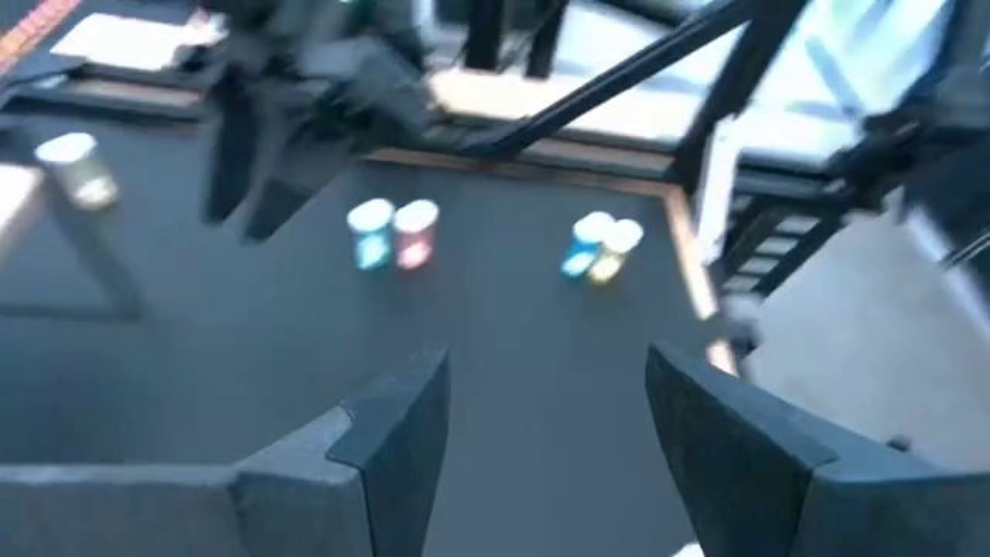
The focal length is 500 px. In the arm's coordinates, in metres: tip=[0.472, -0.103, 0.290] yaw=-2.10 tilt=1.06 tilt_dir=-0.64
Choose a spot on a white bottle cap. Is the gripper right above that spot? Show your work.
White bottle cap: at (418, 215)
Where the gripper would land: below the picture
Error right in the picture ≈ -0.042 m
Error up in the picture ≈ 0.265 m
Picture right, in the arm's axes = (cos(yaw), sin(yaw)) = (cos(-2.10), sin(-2.10)) = (-0.505, -0.863)
Picture up, in the arm's axes = (-sin(yaw), cos(yaw)) = (0.863, -0.505)
Move = error right * picture right + error up * picture up = -0.042 * (-0.505, -0.863) + 0.265 * (0.863, -0.505) = (0.250, -0.098) m
New position = tip + move = (0.472, -0.103) + (0.250, -0.098) = (0.722, -0.201) m
Length of the move = sqrt(0.250^2 + (-0.098)^2) = 0.269 m
Lined up (within 0.02 m)? 0.269 >= 0.02, so no
